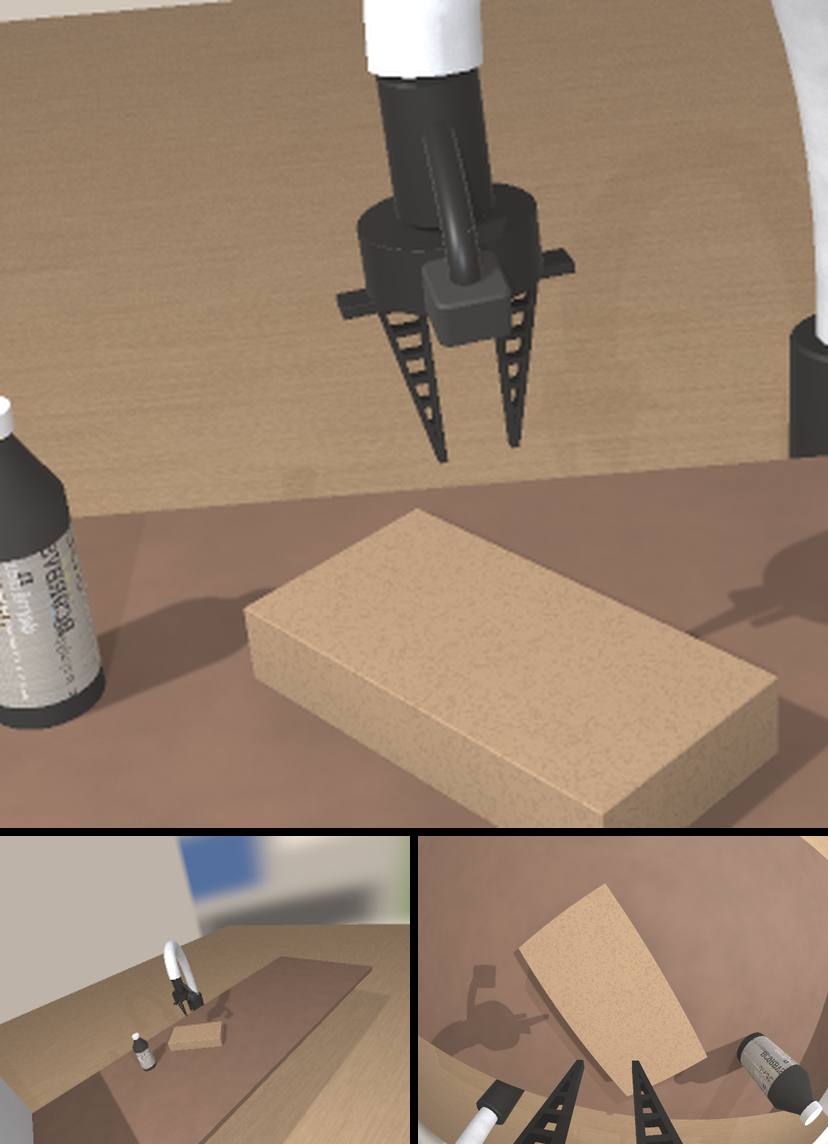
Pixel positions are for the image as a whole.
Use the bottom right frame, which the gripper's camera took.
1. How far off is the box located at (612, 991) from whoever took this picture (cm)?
That's 22.6cm.
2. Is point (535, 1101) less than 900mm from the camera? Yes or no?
no
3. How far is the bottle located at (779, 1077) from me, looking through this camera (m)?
Depth: 0.181m.
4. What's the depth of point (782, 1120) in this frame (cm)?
The depth is 136.2cm.
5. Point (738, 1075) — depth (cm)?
It's about 30.7cm away.
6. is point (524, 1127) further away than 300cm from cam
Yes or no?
no
